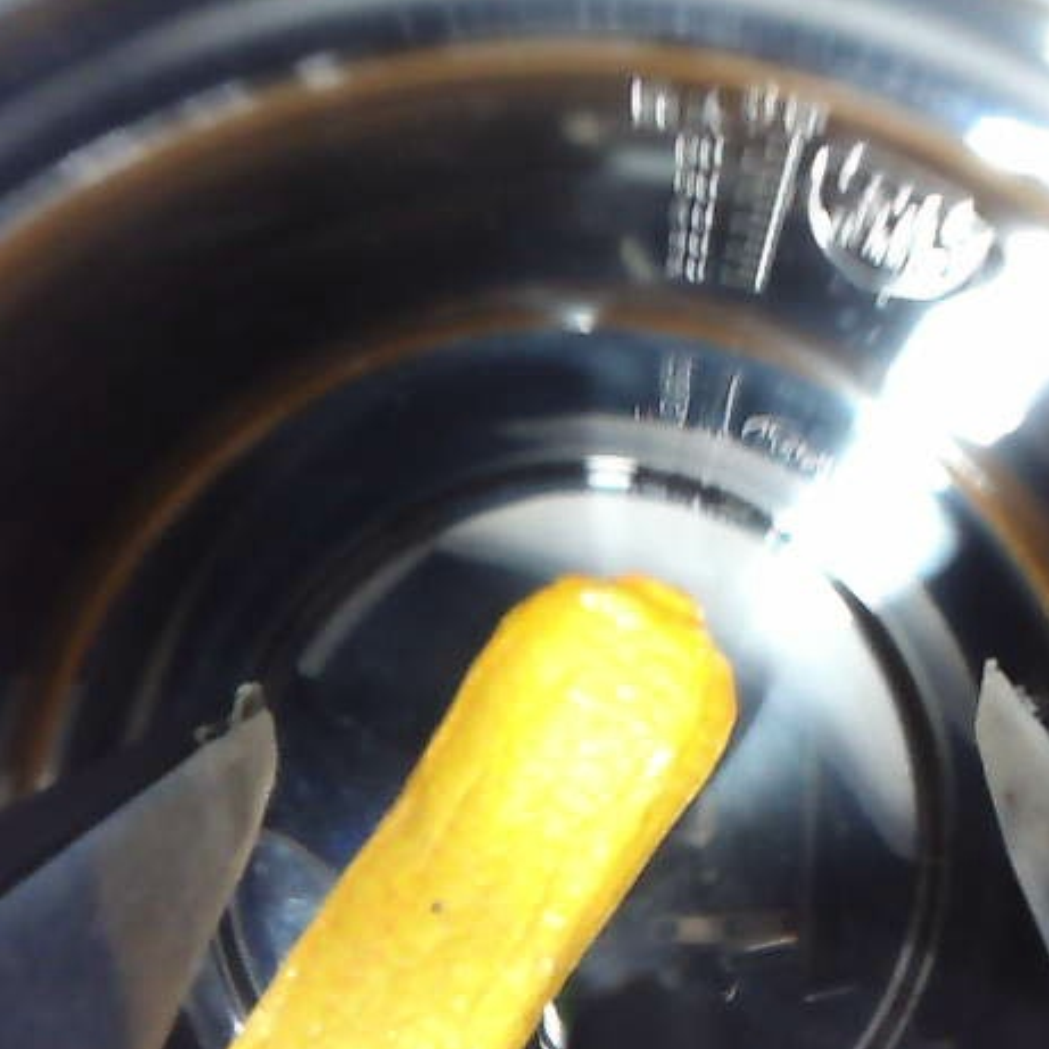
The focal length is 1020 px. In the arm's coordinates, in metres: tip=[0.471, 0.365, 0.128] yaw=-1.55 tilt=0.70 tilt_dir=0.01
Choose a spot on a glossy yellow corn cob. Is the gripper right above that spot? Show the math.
Glossy yellow corn cob: at (515, 849)
Spot straight below the gripper: (631, 730)
Gap right in the image ≈ -0.016 m
Gap up in the image ≈ -0.016 m
Image right, in the arm's axes = (cos(yaw), sin(yaw)) = (cos(-1.55), sin(-1.55)) = (0.021, -1.000)
Image up, in the arm's axes = (-sin(yaw), cos(yaw)) = (1.000, 0.021)
Move = gap right · image right + gap up · image up = -0.016 · (0.021, -1.000) + (-0.016) · (1.000, 0.021) = (-0.016, 0.016) m
Target = tip + move = (0.471, 0.365) + (-0.016, 0.016) = (0.455, 0.381) m
Distance to move = √((-0.016)² + 0.016²) = 0.023 m
Lined up (within 0.02 m)? 0.023 ≥ 0.02, so no
